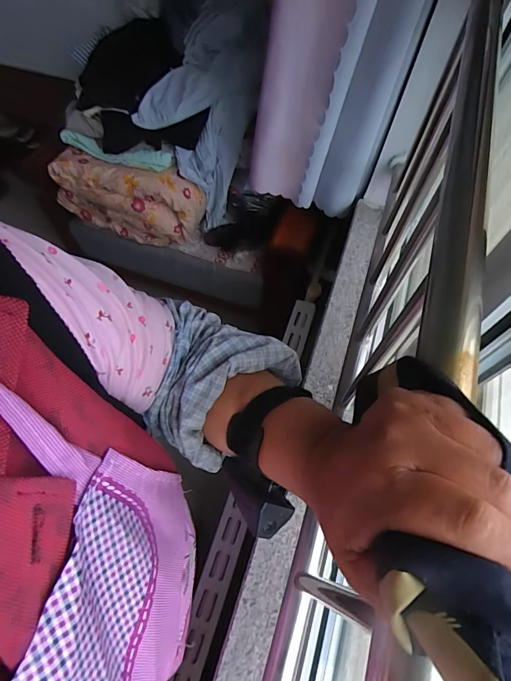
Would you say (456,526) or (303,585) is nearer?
(456,526)

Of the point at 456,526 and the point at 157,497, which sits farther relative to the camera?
the point at 157,497

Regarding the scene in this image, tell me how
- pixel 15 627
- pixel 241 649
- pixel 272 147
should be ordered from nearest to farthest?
pixel 15 627 → pixel 241 649 → pixel 272 147

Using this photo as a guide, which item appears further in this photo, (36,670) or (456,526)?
(36,670)

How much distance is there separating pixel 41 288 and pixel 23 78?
1.832 metres

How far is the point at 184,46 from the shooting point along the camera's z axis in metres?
1.034

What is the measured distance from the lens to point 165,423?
0.331 meters

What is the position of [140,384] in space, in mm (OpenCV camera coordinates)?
(-87, 33, 289)

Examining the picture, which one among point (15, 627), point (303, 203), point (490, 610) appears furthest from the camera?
point (303, 203)

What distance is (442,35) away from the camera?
67.0 cm

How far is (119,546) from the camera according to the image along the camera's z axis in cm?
25.0

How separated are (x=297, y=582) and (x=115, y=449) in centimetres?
36.8

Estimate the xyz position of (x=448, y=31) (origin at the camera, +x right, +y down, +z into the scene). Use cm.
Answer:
(33.2, -53.1, 65.9)

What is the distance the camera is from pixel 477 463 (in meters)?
0.167

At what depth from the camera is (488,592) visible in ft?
0.440

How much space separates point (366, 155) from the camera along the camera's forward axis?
87.8 cm

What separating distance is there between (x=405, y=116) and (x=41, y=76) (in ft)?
4.769

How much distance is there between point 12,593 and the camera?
0.187 meters

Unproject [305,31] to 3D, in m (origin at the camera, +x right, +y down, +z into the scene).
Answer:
(0.087, -0.534, 0.664)

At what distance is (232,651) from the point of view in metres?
0.555

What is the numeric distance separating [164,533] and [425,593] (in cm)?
21.5

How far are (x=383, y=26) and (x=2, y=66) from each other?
63.08 inches
